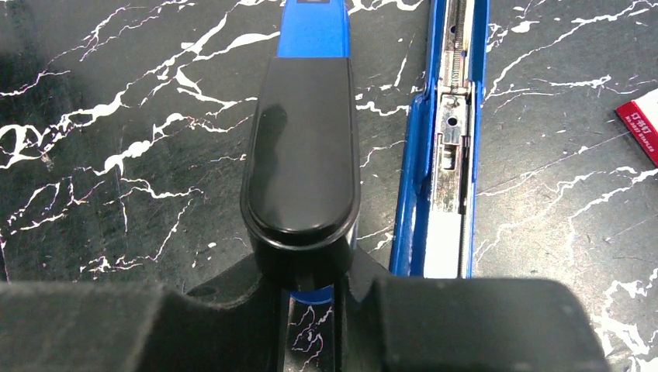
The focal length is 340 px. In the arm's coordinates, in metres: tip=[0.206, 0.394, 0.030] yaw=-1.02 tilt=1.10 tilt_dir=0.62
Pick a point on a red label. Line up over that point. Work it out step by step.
Red label: at (642, 129)
Going straight down, the gripper lands at: (311, 229)
Error right in the picture ≈ 0.150 m
Error up in the picture ≈ 0.043 m
Picture right, in the arm's axes = (cos(yaw), sin(yaw)) = (cos(-1.02), sin(-1.02)) = (0.523, -0.852)
Picture up, in the arm's axes = (-sin(yaw), cos(yaw)) = (0.852, 0.523)
Move = error right * picture right + error up * picture up = 0.150 * (0.523, -0.852) + 0.043 * (0.852, 0.523) = (0.115, -0.105) m
Goal = tip + move = (0.206, 0.394) + (0.115, -0.105) = (0.321, 0.289) m
Distance to move = sqrt(0.115^2 + (-0.105)^2) = 0.156 m
Lined up before moving (within 0.02 m)? 0.156 >= 0.02, so no
